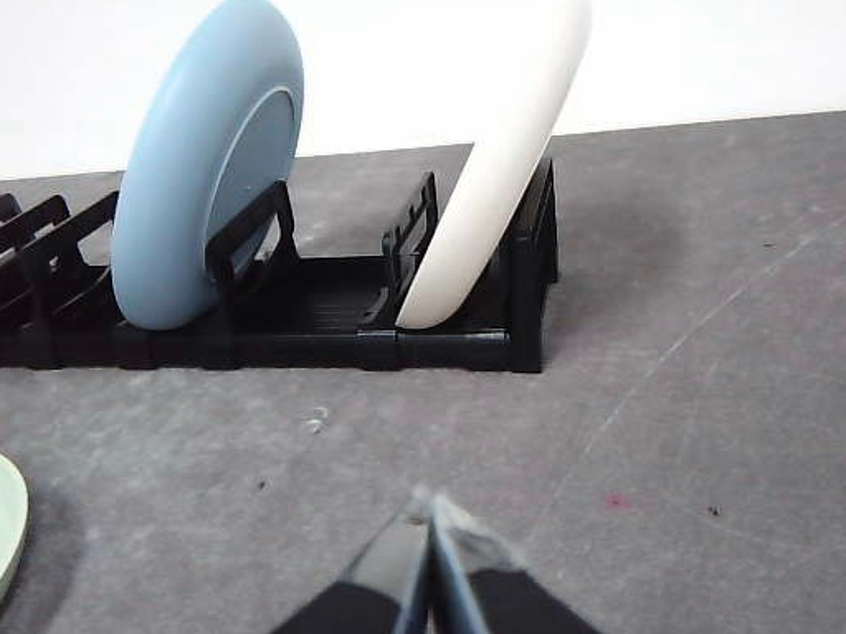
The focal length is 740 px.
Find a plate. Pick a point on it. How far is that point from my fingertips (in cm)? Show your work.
Where the fingertips would meet: at (432, 512), depth ≈ 13.4 cm
Plate: at (218, 132), depth ≈ 35.6 cm
Ahead = object depth - fingertip depth = 35.6 - 13.4 = 22.2 cm
Right of the fingertips ≈ -10.2 cm
Down from the fingertips ≈ -13.9 cm
Total distance = √(ahead² + right² + down²) = √(22.2² + (-10.2)² + (-13.9)²) = 28.1 cm
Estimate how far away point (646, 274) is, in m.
0.46
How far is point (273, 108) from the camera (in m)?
0.41
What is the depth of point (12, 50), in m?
0.78
